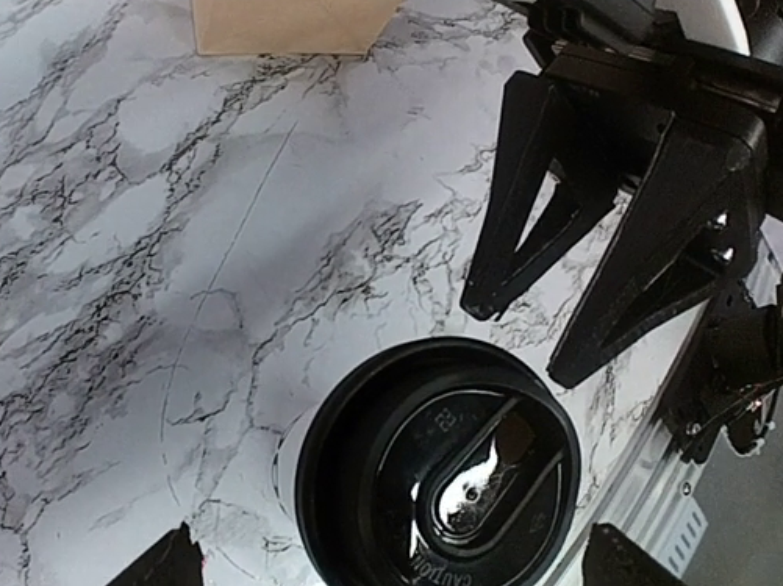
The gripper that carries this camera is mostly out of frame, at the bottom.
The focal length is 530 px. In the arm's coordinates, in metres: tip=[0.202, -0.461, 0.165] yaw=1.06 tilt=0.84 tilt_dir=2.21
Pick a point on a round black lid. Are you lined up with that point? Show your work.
Round black lid: pixel (436, 475)
Where the gripper would land if lowered straight down: (339, 539)
Offset right in the image ≈ 0.024 m
Offset up in the image ≈ 0.017 m
Image right, in the arm's axes = (cos(yaw), sin(yaw)) = (cos(1.06), sin(1.06)) = (0.489, 0.872)
Image up, in the arm's axes = (-sin(yaw), cos(yaw)) = (-0.872, 0.489)
Move = offset right × image right + offset up × image up = 0.024 × (0.489, 0.872) + 0.017 × (-0.872, 0.489) = (-0.003, 0.029) m
New position = tip + move = (0.202, -0.461) + (-0.003, 0.029) = (0.199, -0.432) m
Distance to move = √((-0.003)² + 0.029²) = 0.029 m
Lined up (within 0.02 m)? 0.029 ≥ 0.02, so no
